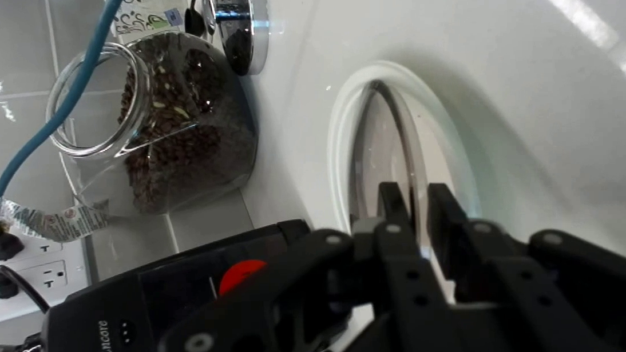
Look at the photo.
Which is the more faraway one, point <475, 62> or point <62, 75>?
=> Point <62, 75>.
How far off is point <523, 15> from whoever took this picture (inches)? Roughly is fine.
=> 6 inches.
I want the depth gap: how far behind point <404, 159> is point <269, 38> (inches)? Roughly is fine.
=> 7 inches.
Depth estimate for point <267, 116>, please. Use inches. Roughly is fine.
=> 18 inches.
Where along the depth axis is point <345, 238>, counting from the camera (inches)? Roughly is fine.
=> 5 inches.
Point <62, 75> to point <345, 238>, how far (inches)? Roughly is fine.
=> 18 inches.
